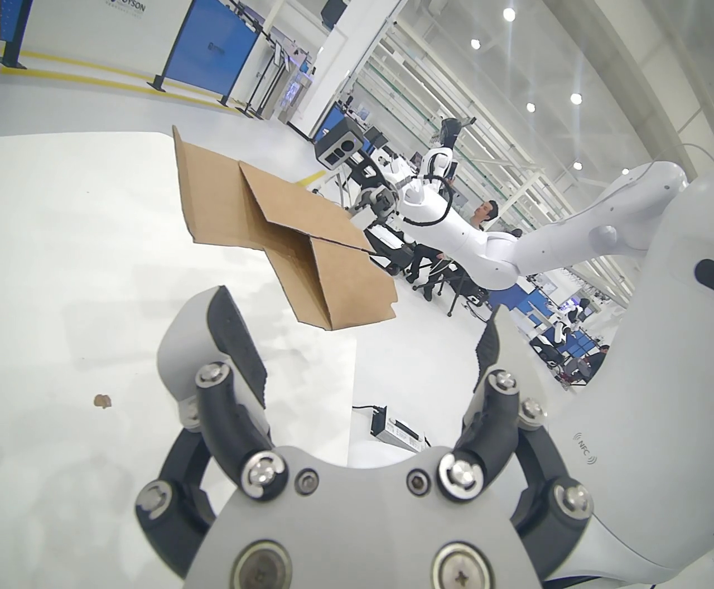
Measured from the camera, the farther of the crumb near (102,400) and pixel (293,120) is pixel (293,120).
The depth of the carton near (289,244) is 0.23 m.
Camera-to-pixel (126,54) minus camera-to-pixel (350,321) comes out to 1.76 m.
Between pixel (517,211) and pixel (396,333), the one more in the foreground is pixel (396,333).
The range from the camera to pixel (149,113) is 2.08 m.
